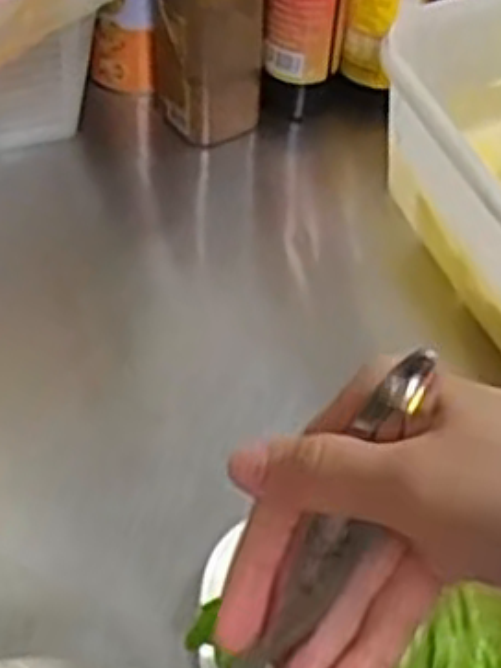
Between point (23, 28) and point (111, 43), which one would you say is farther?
point (111, 43)

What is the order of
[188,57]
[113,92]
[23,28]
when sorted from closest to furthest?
1. [23,28]
2. [188,57]
3. [113,92]

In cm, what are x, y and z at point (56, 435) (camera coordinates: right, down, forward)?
(-15.7, 8.0, 97.4)

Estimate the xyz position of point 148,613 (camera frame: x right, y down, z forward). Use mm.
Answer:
(-57, 159, 696)

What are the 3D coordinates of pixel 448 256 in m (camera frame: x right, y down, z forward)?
(0.134, -0.052, 0.764)

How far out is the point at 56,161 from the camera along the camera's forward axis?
0.887m

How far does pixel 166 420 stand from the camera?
986 millimetres

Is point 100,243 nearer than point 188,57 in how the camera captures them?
No

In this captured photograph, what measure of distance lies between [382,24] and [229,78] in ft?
0.423

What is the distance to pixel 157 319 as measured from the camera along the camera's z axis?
0.968 meters

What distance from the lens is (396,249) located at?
0.962 meters

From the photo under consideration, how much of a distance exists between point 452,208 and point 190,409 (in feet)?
1.183

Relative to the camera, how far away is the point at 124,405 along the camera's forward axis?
0.982 metres

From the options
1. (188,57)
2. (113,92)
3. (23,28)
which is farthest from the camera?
(113,92)

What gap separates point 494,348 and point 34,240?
378 millimetres

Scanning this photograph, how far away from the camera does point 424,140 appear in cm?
70.8

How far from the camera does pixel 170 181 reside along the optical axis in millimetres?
909

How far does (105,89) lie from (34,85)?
0.113m

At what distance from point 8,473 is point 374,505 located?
723 mm

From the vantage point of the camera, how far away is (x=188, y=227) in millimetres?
934

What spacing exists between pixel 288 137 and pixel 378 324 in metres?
0.186

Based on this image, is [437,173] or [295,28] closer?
[437,173]

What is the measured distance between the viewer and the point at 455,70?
80.9cm
